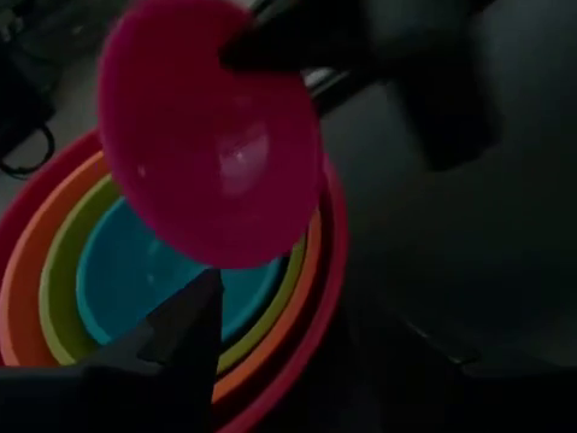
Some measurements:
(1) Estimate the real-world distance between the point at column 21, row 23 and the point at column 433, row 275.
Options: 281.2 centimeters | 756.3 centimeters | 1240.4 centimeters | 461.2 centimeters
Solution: 281.2 centimeters
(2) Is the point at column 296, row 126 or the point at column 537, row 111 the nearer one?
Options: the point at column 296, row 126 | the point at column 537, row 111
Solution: the point at column 296, row 126
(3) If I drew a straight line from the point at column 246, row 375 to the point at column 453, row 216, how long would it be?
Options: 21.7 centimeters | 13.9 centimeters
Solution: 21.7 centimeters
